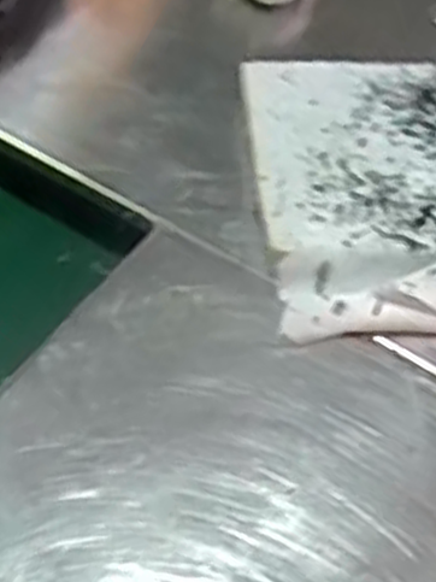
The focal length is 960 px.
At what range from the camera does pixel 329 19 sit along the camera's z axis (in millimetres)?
571

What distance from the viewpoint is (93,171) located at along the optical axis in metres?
0.471

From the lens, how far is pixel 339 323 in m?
0.413

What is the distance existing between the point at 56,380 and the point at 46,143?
0.141 metres

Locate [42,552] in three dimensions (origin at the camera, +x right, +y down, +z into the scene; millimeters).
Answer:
(-64, 96, 343)

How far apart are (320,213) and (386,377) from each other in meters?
0.081

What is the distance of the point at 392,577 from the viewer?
348 millimetres

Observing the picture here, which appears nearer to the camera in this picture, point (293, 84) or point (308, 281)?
point (308, 281)

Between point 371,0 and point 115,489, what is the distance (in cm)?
34.6

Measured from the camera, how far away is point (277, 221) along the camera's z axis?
433mm

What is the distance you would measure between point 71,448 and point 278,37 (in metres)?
0.297

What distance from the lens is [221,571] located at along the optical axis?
34.3cm

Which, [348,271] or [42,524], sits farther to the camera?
[348,271]

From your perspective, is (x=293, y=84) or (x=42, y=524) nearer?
(x=42, y=524)

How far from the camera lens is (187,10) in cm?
56.8

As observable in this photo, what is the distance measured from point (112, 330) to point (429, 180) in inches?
6.51

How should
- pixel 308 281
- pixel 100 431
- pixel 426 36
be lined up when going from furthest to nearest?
pixel 426 36
pixel 308 281
pixel 100 431

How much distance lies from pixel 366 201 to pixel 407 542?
15.9cm

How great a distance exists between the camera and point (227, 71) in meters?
0.525

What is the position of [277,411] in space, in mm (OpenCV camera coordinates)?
(24, 49, 390)

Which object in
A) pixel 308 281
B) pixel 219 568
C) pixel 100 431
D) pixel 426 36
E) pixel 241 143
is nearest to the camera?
pixel 219 568

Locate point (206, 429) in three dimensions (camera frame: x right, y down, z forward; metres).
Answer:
(-0.005, 0.056, 0.382)

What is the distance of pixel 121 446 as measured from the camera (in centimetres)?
37.5
